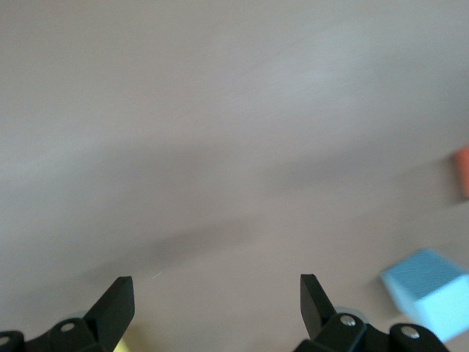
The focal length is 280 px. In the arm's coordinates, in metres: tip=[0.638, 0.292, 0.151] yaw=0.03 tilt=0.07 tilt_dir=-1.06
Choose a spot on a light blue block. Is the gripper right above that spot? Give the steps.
Light blue block: pixel (427, 286)
Where the gripper would land: (221, 207)
Offset right in the image ≈ 0.222 m
Offset up in the image ≈ -0.085 m
Image right, in the arm's axes = (cos(yaw), sin(yaw)) = (cos(0.03), sin(0.03)) = (1.000, 0.030)
Image up, in the arm's axes = (-sin(yaw), cos(yaw)) = (-0.030, 1.000)
Move = offset right · image right + offset up · image up = 0.222 · (1.000, 0.030) + (-0.085) · (-0.030, 1.000) = (0.225, -0.078) m
Goal = tip + move = (0.638, 0.292) + (0.225, -0.078) = (0.863, 0.214) m
Distance to move = √(0.225² + (-0.078)²) = 0.238 m
Lined up (within 0.02 m)? 0.238 ≥ 0.02, so no
